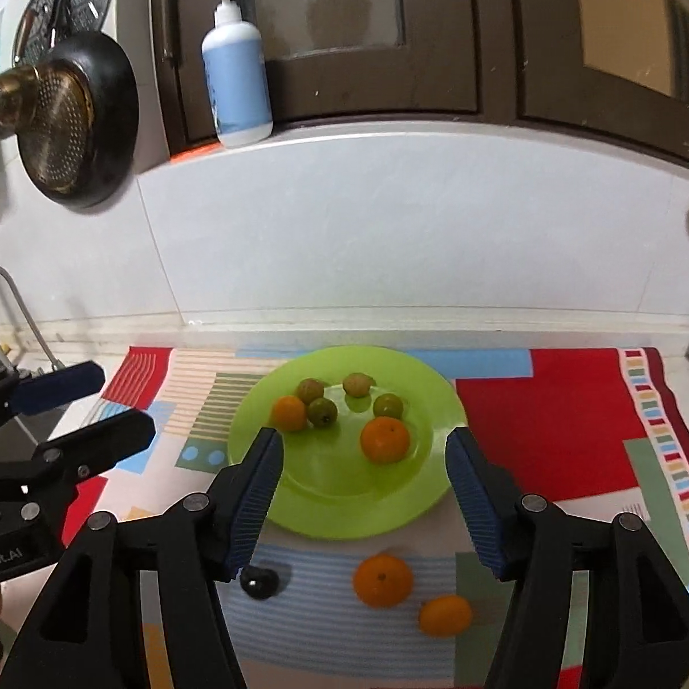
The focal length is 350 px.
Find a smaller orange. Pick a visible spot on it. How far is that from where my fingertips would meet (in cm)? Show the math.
Where the fingertips would meet: at (367, 436), depth ≈ 12.9 cm
Smaller orange: at (382, 437), depth ≈ 27.5 cm
Forward = object depth - fingertip depth = 27.5 - 12.9 = 14.6 cm
Right of the fingertips ≈ 1.3 cm
Down from the fingertips ≈ 4.2 cm
Straight-line distance = √(forward² + right² + down²) = √(14.6² + 1.3² + 4.2²) = 15.2 cm
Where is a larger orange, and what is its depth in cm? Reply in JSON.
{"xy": [382, 579], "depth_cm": 18.5}
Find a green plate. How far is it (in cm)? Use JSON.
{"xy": [332, 494], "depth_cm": 26.9}
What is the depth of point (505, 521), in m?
0.07
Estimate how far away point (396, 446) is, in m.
0.27
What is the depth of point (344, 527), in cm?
23.3
